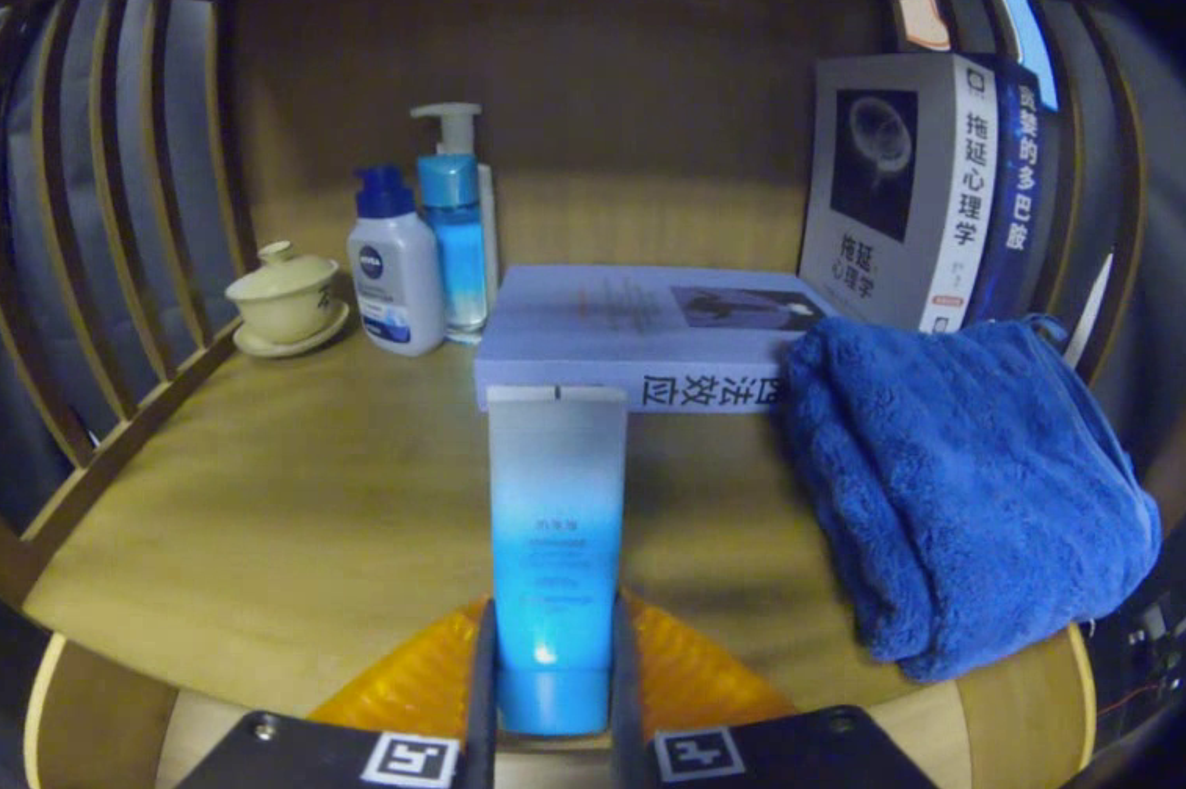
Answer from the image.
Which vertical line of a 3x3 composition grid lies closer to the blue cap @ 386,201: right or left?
left
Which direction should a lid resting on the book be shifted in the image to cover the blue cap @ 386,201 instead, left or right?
left
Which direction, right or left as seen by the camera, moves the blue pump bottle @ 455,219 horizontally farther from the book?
left
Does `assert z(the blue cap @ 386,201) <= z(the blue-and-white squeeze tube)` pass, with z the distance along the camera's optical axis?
no
